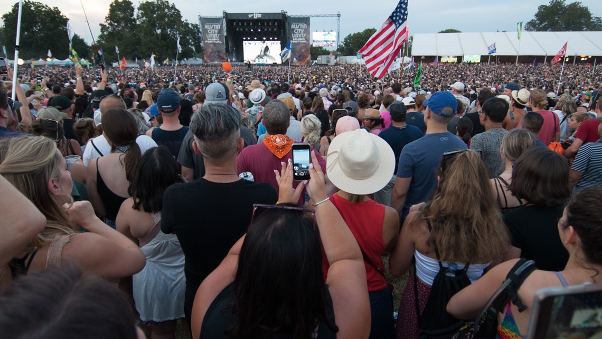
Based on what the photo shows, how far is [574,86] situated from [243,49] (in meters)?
47.8

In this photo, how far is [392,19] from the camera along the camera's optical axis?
7762 millimetres

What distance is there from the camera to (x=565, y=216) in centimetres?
155

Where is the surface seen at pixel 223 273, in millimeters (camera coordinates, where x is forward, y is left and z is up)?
(1372, 332, -442)

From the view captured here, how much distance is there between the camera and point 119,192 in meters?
2.94

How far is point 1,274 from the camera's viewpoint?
1.39 m

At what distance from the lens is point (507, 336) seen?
1.49m

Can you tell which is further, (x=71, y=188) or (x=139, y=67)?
(x=139, y=67)

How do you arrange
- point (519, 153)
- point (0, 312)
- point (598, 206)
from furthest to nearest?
point (519, 153), point (598, 206), point (0, 312)

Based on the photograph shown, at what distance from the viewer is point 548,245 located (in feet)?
6.49

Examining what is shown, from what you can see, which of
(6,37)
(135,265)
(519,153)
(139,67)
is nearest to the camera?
(135,265)

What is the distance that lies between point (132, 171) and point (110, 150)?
3.75ft

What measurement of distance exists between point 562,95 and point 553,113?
9.57 ft

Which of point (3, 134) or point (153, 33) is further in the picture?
point (153, 33)

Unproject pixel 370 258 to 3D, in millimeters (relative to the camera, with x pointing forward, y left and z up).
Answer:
(1990, -433, -553)

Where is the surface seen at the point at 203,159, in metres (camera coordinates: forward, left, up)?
(3.50, 1.07, 0.10)

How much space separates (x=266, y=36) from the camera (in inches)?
2174

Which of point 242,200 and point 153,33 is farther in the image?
point 153,33

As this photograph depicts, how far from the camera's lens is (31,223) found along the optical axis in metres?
1.21

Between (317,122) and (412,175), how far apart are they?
1.60 meters

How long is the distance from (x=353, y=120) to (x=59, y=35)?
84.5 metres

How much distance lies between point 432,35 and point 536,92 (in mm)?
59174

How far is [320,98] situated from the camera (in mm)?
6832
